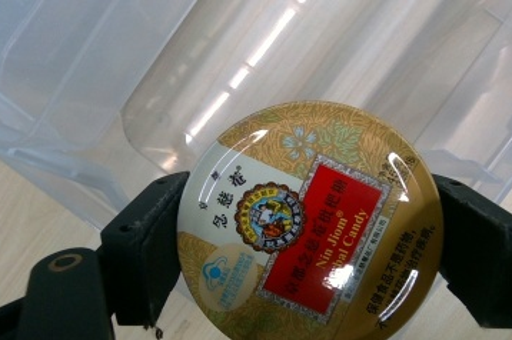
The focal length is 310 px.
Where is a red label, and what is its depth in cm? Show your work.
Position in the image: (308, 270)
Edge pixels: (296, 302), (352, 179)
Size in the image = sqrt((352 - 296)**2 + (302 - 179)**2) = 135 px
Physical size ~ 3.5 cm
Depth = focal length * physical size / size in the image = 310 * 3.5 / 135 = 8.0 cm
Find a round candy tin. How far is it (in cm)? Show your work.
Position in the image: (311, 223)
Edge pixels: (179, 221), (441, 221)
Size in the image = 441 - 179 = 262 px
Physical size ~ 6.7 cm
Depth = focal length * physical size / size in the image = 310 * 6.7 / 262 = 7.9 cm
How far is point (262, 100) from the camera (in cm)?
20.9
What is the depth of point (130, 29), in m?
0.210
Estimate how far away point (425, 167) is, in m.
0.077
